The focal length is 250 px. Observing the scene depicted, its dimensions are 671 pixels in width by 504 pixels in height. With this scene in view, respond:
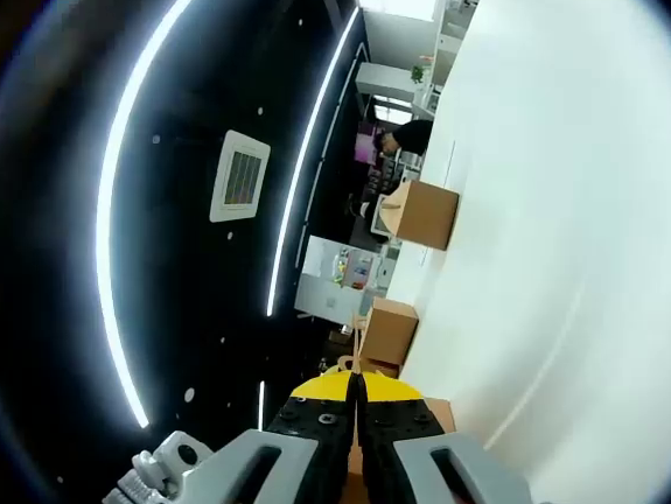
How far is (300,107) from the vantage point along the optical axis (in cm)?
326.1

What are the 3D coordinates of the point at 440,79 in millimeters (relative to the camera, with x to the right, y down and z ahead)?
(1647, -2852, 3045)

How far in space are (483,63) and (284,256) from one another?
14.542 ft

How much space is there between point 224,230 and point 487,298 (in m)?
2.81

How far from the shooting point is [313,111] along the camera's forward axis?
144.39 inches

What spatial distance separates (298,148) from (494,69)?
3.79m

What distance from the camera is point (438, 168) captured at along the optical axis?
0.61 m

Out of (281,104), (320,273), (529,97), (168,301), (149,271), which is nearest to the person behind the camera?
(529,97)

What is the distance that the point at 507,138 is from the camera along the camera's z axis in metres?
0.19

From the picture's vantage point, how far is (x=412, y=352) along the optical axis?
1.216ft

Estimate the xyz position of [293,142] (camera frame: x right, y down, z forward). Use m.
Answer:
(-0.664, -1.668, 3.489)

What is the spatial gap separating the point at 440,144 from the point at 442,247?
1.522ft

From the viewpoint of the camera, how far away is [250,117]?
2329 millimetres

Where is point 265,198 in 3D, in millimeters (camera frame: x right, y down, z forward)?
(-975, -733, 3272)

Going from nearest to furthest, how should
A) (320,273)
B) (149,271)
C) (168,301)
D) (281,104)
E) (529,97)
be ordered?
(529,97), (149,271), (168,301), (281,104), (320,273)

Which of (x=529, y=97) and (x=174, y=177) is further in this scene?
(x=174, y=177)

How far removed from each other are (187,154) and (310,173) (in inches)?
121.05

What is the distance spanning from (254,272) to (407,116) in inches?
210.43

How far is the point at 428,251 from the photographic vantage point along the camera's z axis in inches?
19.07

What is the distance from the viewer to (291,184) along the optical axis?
387.8cm

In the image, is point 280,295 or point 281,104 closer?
point 281,104

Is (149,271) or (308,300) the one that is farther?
(308,300)

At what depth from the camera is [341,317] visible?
18.397 ft
